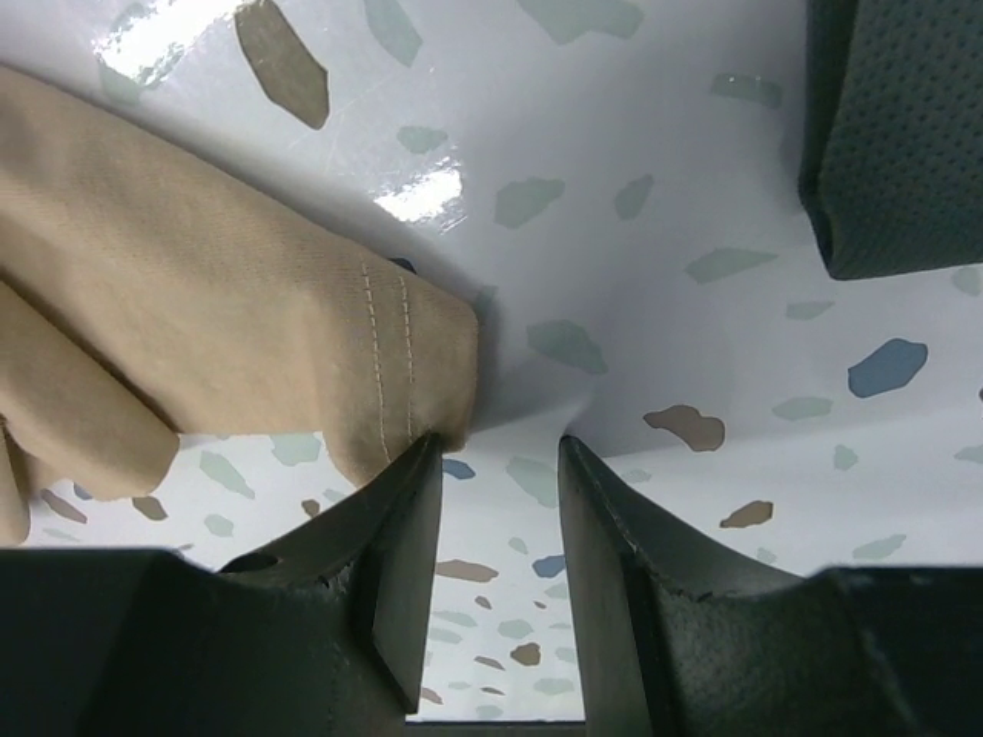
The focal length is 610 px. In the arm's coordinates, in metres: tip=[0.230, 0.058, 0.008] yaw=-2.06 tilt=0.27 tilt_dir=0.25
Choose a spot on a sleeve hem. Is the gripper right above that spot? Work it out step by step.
Sleeve hem: pixel (384, 376)
Going straight down, the gripper lands at: (501, 439)
Offset right in the picture ~ -0.024 m
Offset up in the picture ~ 0.024 m
Picture right, in the arm's axes = (cos(yaw), sin(yaw)) = (cos(-2.06), sin(-2.06)) = (-0.470, -0.883)
Picture up, in the arm's axes = (-sin(yaw), cos(yaw)) = (0.883, -0.470)
Move = offset right * picture right + offset up * picture up = -0.024 * (-0.470, -0.883) + 0.024 * (0.883, -0.470) = (0.032, 0.010) m
Goal = tip + move = (0.230, 0.058) + (0.032, 0.010) = (0.262, 0.068) m
Distance to move = sqrt(0.032**2 + 0.010**2) = 0.034 m
Lined up (within 0.02 m)? 0.034 >= 0.02, so no
